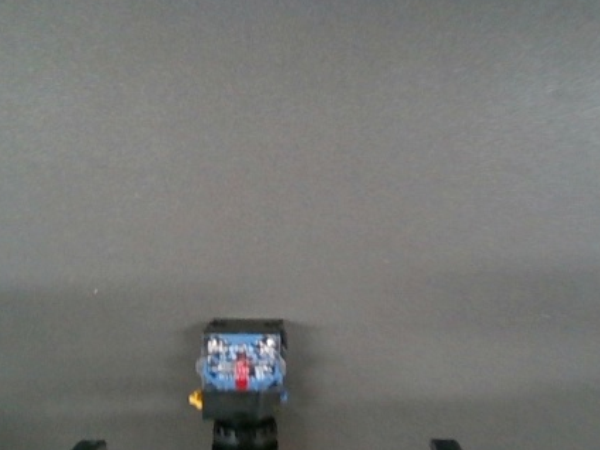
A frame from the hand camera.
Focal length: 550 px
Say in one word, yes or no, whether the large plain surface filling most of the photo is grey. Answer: Yes
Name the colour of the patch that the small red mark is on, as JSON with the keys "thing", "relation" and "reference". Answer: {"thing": "red mark", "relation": "on", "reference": "blue patch"}
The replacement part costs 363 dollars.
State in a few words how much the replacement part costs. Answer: 363 dollars
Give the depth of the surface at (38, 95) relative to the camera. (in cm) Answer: approx. 24.0 centimeters
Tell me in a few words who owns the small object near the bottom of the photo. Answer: Can't tell from the photo.
